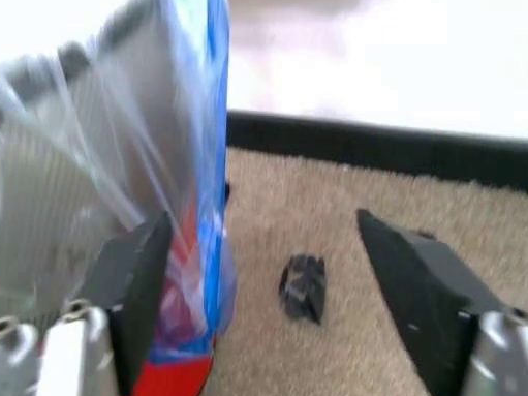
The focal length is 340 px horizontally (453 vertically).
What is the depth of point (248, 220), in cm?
46.2
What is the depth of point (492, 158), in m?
0.383
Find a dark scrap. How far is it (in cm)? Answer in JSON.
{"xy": [304, 285], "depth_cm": 37.0}
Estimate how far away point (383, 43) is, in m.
0.380
